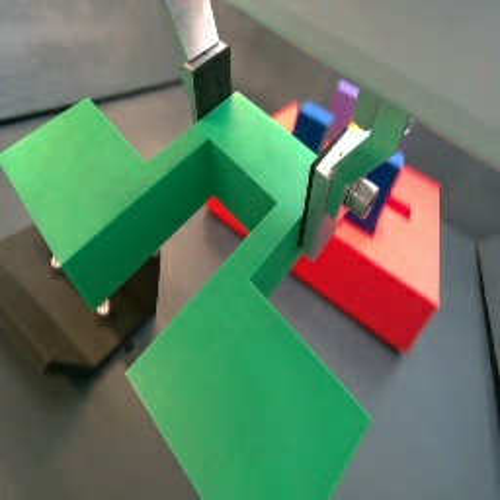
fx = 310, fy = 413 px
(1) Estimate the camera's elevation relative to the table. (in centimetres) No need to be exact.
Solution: 19
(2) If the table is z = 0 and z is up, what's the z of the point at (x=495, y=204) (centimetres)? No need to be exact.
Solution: 5
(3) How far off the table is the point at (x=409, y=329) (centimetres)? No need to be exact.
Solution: 3
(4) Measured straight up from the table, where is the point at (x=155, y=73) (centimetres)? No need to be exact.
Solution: 2
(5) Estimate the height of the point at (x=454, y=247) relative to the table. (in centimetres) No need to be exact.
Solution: 0
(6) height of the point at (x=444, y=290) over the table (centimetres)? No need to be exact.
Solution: 0
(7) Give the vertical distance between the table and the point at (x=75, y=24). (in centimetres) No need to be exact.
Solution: 6
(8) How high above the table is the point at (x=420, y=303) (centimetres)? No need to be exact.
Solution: 5
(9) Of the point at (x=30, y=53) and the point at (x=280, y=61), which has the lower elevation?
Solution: point at (x=30, y=53)
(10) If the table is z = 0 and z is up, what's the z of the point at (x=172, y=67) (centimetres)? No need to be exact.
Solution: 2
